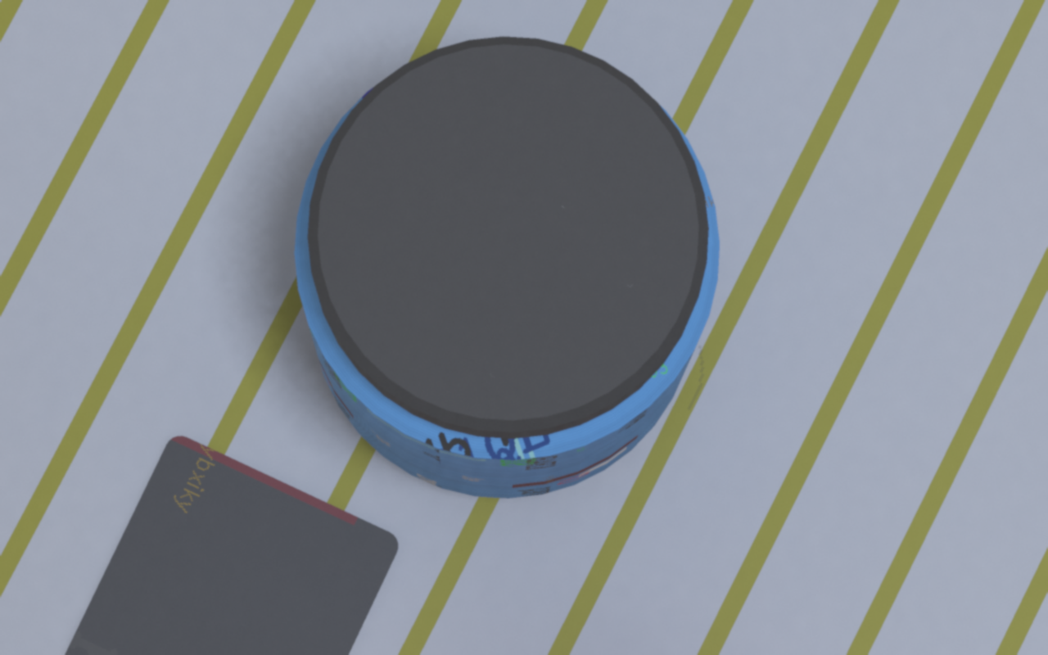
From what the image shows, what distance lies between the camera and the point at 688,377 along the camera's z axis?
0.794 metres

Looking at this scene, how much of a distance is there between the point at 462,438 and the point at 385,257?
0.039 meters

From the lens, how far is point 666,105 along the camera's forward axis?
80.2 centimetres

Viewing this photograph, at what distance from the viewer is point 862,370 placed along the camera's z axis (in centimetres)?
79.4

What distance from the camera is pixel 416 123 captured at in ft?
2.283

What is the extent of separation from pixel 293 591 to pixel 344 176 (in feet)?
0.408

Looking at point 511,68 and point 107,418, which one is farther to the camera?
point 107,418

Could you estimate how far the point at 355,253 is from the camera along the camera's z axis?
692 mm

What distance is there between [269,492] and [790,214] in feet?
0.414

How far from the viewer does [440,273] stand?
27.24 inches

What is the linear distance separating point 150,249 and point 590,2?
0.109m

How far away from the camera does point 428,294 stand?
691 mm

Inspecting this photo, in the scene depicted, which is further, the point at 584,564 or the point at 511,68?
the point at 584,564

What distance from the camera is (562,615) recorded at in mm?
786

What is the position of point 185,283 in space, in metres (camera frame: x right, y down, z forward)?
(-0.072, -0.009, 0.795)

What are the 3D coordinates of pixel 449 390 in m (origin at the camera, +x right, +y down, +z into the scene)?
(-0.014, 0.012, 0.689)

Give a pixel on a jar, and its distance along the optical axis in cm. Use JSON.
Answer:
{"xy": [506, 264], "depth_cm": 69.2}

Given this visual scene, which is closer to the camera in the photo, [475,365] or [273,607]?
[475,365]
